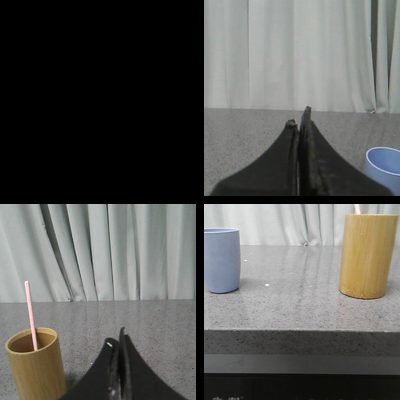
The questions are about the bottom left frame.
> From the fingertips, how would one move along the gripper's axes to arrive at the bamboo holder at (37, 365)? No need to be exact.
Left 12 cm; down 13 cm; forward 15 cm
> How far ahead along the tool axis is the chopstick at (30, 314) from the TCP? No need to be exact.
23 cm
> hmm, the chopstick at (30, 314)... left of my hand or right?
Left
